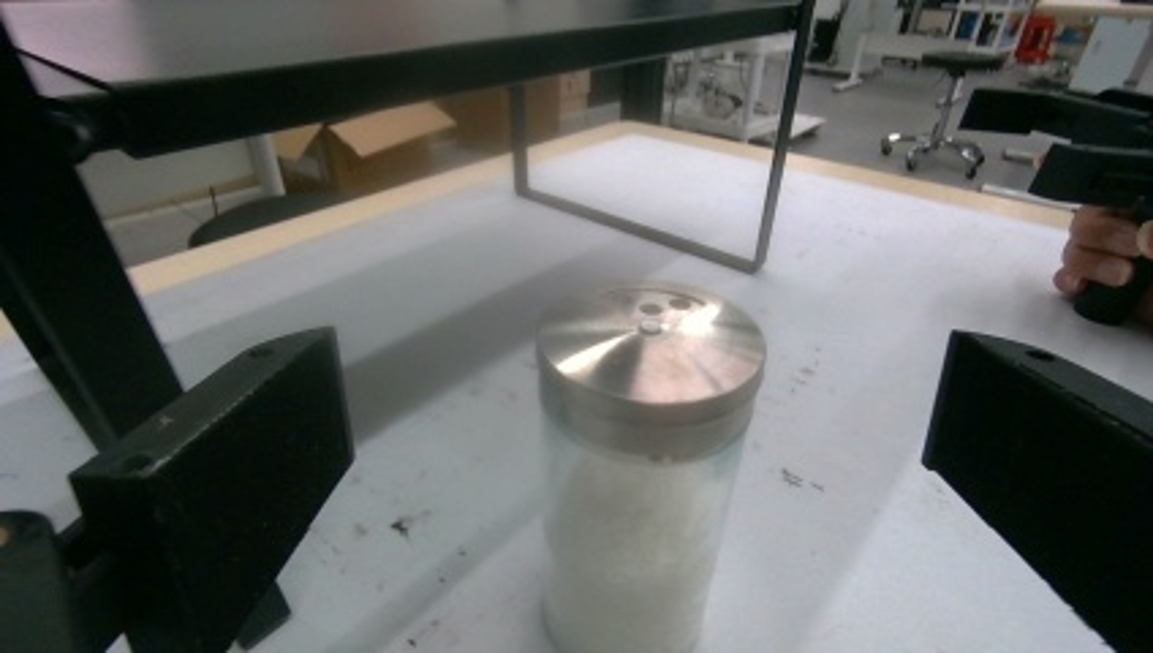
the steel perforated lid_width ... 4.3 cm.
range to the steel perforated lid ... 12.0 cm.
